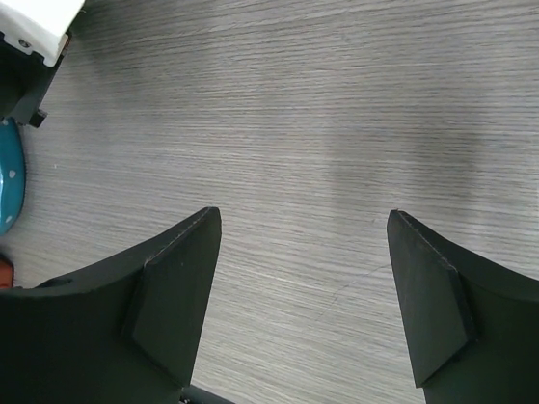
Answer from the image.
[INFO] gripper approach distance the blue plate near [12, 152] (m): 0.165
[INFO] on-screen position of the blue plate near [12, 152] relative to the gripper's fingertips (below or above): above
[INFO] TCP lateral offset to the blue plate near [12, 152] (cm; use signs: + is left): 28.9
